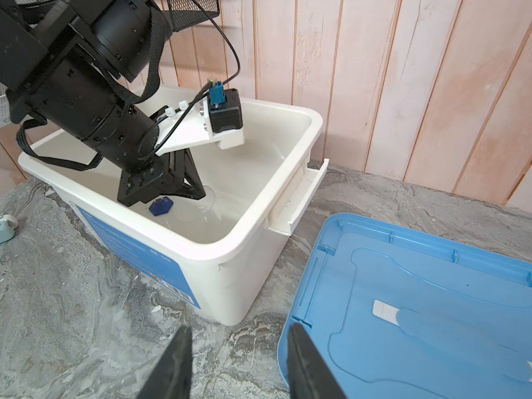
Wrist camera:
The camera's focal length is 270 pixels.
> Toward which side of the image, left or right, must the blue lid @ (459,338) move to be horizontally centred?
left
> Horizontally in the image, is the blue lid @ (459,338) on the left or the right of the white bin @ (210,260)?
right
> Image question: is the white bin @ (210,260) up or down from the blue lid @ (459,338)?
up
